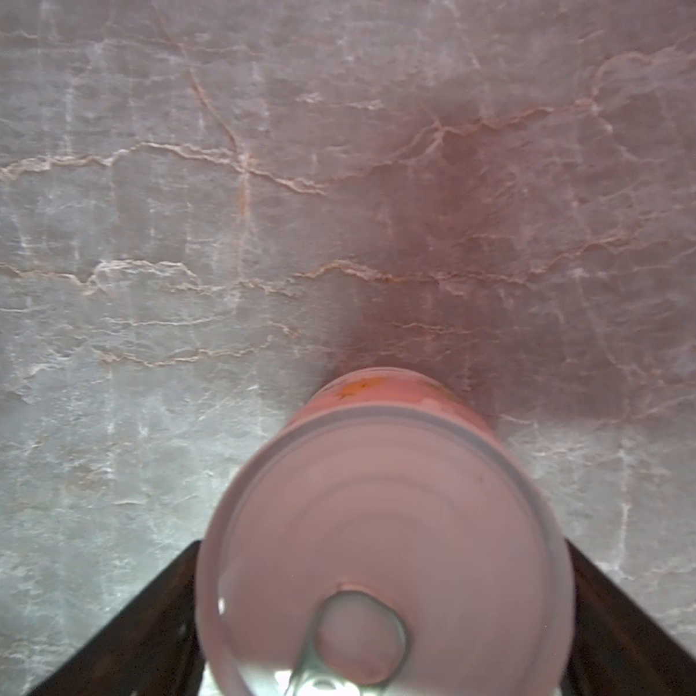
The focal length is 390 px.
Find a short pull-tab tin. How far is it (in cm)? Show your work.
Location: (358, 641)
Opposite edges: (305, 637), (399, 669)
Size in pixels = √((399 - 305)² + (669 - 637)²) = 99 px
Physical size ≈ 1.9 cm
Depth = focal length × physical size / size in pixels = 390 × 1.9 / 99 = 7.5 cm
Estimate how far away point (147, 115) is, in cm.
14.1
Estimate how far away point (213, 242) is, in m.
0.14
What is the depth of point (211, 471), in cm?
14.2
